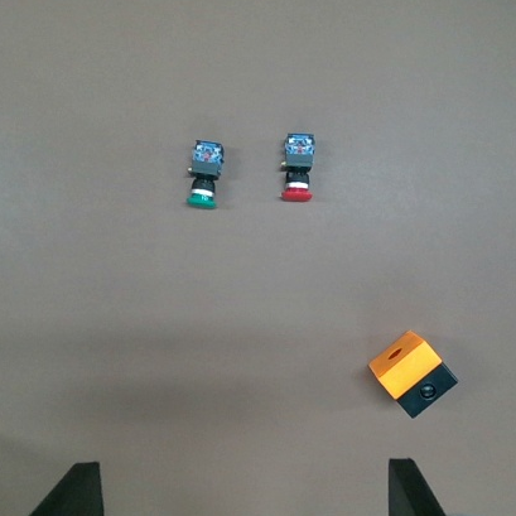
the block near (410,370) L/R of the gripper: right
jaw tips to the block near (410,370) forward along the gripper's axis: 40 cm
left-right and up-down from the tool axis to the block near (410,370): 17 cm right, 8 cm down
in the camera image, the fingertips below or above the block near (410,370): below
